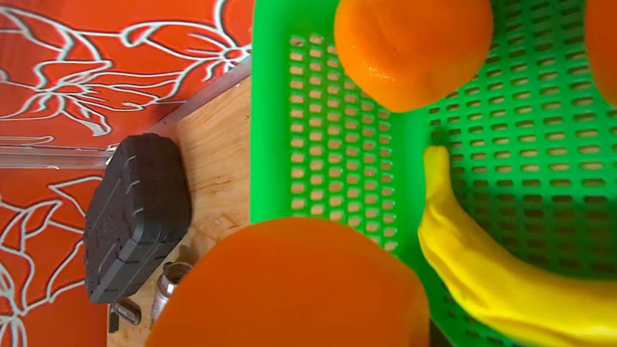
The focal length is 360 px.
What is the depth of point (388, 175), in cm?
21.3
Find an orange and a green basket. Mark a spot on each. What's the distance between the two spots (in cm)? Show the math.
Orange: pixel (413, 13), depth ≈ 16.0 cm
Green basket: pixel (606, 193), depth ≈ 15.1 cm
Offset in the image plane ≈ 10.7 cm
Depth offset = 16.0 - 15.1 = 0.9 cm
Straight-line distance = √(offset in the image plane² + depth offset²) = √(10.7² + 0.9²) = 10.7 cm
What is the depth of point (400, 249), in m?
0.209
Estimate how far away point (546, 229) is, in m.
0.167
